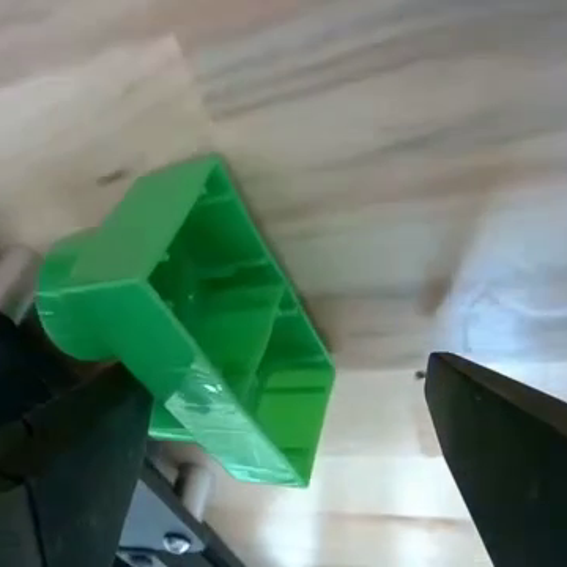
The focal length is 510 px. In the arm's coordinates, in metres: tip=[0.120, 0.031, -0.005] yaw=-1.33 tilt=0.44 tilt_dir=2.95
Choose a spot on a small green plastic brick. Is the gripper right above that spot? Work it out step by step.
Small green plastic brick: at (218, 293)
Going straight down, the gripper lands at: (302, 351)
Offset right in the image ≈ -0.018 m
Offset up in the image ≈ 0.016 m
Image right, in the arm's axes = (cos(yaw), sin(yaw)) = (cos(-1.33), sin(-1.33)) = (0.238, -0.971)
Image up, in the arm's axes = (-sin(yaw), cos(yaw)) = (0.971, 0.238)
Move = offset right · image right + offset up · image up = -0.018 · (0.238, -0.971) + 0.016 · (0.971, 0.238) = (0.011, 0.021) m
Target = tip + move = (0.120, 0.031) + (0.011, 0.021) = (0.131, 0.052) m
Length of the move = √(0.011² + 0.021²) = 0.024 m
Lined up (within 0.02 m)? 0.024 ≥ 0.02, so no
